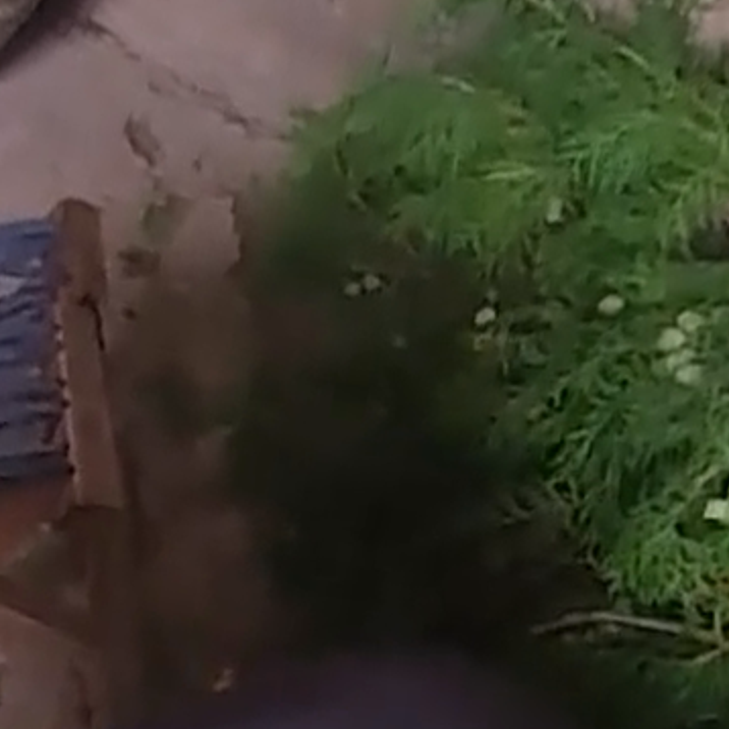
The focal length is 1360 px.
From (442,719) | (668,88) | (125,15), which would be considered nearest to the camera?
(442,719)

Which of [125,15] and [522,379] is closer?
[522,379]

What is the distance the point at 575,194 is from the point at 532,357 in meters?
0.151

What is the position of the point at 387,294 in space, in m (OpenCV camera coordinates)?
(0.020, -0.059, 1.143)

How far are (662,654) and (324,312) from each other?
0.471m

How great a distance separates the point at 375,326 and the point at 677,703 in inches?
17.77

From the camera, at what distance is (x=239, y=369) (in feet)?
3.547

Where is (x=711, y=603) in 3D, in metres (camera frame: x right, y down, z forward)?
(0.192, 0.132, 0.749)

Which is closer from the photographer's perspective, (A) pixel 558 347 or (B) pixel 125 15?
(A) pixel 558 347

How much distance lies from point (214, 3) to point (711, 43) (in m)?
0.488

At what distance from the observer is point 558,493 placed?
2.617ft

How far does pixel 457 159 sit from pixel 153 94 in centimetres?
49.7

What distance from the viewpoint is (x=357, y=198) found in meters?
1.176

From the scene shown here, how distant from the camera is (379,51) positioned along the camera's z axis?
1243mm

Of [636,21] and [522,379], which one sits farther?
[636,21]

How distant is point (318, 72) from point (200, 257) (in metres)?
0.222

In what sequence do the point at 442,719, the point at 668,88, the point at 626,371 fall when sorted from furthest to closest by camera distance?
the point at 668,88 > the point at 626,371 > the point at 442,719

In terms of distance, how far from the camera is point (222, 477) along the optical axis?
1.001m

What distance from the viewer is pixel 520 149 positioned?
0.912m

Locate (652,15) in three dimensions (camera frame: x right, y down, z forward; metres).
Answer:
(0.223, -0.270, 1.070)

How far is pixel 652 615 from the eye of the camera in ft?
2.539

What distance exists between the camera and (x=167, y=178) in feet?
4.064

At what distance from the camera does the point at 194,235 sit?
47.05 inches
